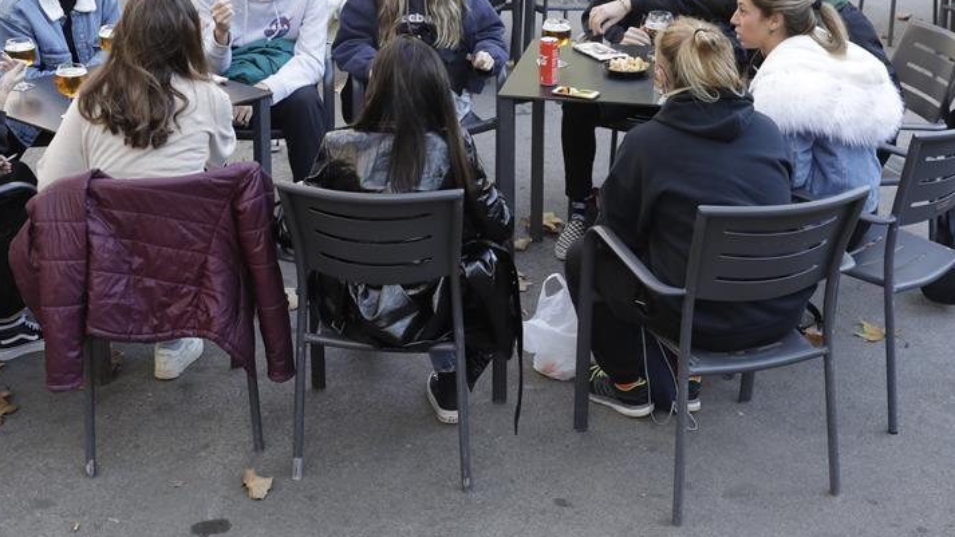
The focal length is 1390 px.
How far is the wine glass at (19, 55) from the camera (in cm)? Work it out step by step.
Opposite edges: (4, 53), (38, 53)
Real size ≈ 11.5 cm
Size in pixels = 38 - 4 = 34 px
Depth = focal length × real size / size in pixels = 1390 × 11.5 / 34 = 470.1 cm
